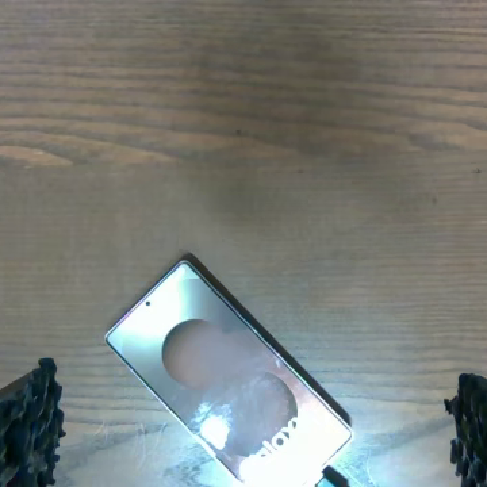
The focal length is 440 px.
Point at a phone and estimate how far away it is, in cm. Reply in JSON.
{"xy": [209, 364], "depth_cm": 30.0}
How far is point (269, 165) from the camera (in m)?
0.312
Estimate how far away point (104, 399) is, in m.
0.297
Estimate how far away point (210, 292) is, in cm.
29.4
